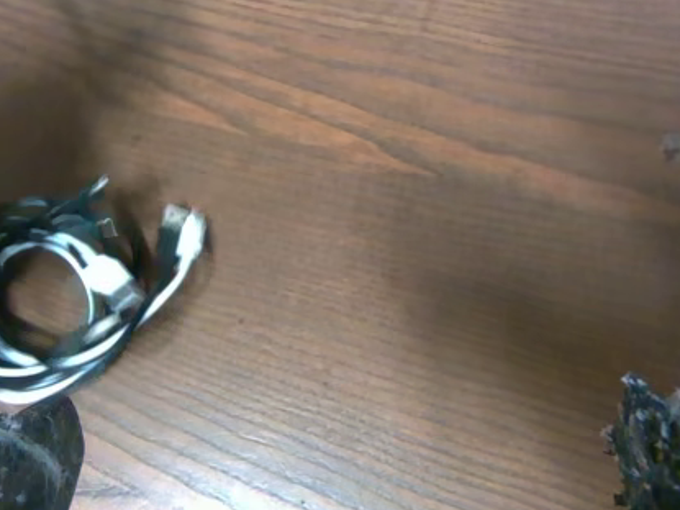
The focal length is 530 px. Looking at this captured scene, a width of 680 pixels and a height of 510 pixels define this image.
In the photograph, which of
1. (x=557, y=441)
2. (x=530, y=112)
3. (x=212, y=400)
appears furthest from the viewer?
(x=530, y=112)

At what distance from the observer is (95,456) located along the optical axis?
238 mm

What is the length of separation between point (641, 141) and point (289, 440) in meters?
0.211

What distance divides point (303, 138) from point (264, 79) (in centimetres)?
4.5

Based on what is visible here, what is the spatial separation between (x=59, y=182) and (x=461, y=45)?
0.227 meters

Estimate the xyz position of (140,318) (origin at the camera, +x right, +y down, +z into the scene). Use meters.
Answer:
(-0.092, 0.030, 0.245)

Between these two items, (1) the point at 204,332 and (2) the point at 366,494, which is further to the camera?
(1) the point at 204,332

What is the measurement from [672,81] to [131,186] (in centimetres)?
27.5

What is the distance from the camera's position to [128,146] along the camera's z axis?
0.288m

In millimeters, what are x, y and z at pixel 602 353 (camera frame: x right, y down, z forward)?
(109, 41, 222)

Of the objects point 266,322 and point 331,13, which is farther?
point 331,13

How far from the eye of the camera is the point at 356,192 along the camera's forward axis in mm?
260

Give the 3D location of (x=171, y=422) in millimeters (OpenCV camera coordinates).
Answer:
(-76, 75, 238)

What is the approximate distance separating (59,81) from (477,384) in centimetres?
28.5

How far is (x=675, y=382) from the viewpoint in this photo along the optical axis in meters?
0.214

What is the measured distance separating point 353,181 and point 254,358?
0.097m

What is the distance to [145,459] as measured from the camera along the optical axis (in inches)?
9.24

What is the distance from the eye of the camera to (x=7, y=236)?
0.825ft

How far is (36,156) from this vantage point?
11.61 inches

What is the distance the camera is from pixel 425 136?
0.264m

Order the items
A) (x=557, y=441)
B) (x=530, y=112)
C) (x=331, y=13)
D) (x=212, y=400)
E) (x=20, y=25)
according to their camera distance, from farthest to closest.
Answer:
(x=20, y=25) > (x=331, y=13) > (x=530, y=112) > (x=212, y=400) > (x=557, y=441)

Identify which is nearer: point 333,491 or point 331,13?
point 333,491

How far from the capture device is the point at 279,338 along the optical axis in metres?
0.243
